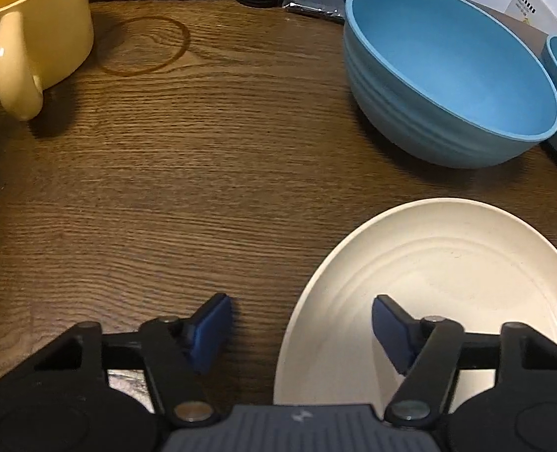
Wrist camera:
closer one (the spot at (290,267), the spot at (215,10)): the spot at (290,267)
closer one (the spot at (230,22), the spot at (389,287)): the spot at (389,287)
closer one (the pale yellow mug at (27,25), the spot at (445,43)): the pale yellow mug at (27,25)
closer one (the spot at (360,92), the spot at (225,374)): the spot at (225,374)
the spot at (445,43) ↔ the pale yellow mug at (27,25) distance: 29 centimeters
